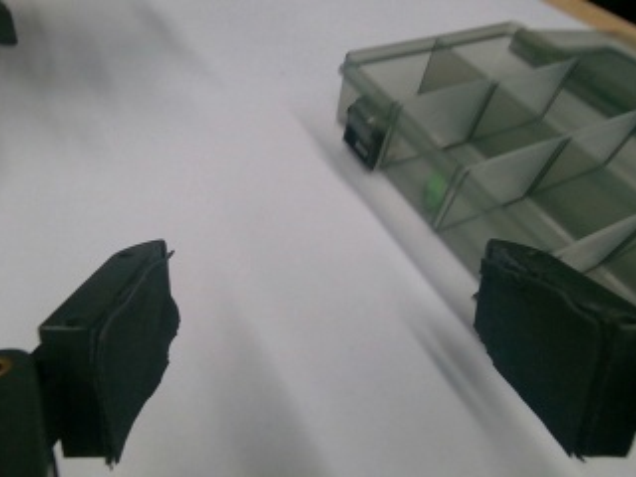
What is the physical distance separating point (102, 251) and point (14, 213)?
5.0cm

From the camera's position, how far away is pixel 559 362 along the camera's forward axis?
7.5 centimetres

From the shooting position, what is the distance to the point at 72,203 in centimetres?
20.0

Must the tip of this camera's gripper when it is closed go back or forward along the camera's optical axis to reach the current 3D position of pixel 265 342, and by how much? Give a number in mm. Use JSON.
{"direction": "forward", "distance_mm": 56}

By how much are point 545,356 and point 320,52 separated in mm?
287

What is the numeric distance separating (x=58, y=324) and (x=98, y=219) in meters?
0.152

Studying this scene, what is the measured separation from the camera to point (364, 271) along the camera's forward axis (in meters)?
0.198

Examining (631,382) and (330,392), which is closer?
(631,382)

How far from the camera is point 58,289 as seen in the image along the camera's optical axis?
0.562ft

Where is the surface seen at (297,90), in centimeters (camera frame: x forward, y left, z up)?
(28.1, 1.4, 9.6)

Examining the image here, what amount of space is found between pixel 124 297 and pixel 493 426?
0.474 ft

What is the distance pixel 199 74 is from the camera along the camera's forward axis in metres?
0.280

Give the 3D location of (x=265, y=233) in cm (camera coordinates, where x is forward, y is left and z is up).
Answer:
(20.4, 2.5, 0.2)

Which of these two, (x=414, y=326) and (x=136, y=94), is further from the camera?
(x=136, y=94)

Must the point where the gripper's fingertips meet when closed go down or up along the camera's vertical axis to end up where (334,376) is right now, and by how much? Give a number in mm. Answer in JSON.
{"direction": "down", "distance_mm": 46}

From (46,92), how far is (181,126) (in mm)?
90

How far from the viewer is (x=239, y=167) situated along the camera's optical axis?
0.229m

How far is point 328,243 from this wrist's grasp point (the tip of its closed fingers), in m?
0.092

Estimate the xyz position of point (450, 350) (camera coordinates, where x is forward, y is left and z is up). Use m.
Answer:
(0.178, -0.053, -0.045)

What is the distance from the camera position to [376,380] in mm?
166

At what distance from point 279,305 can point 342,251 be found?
0.042m

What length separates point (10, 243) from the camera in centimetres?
18.1

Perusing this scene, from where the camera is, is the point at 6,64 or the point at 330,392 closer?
the point at 330,392

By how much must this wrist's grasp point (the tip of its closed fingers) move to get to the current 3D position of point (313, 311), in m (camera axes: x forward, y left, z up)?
(0.068, 0.003, -0.024)

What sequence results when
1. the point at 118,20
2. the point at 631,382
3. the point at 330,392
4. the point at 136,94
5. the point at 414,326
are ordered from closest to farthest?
the point at 631,382, the point at 330,392, the point at 414,326, the point at 136,94, the point at 118,20

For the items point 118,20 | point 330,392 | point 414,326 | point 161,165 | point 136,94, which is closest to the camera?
point 330,392

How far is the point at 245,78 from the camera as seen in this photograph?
0.928ft
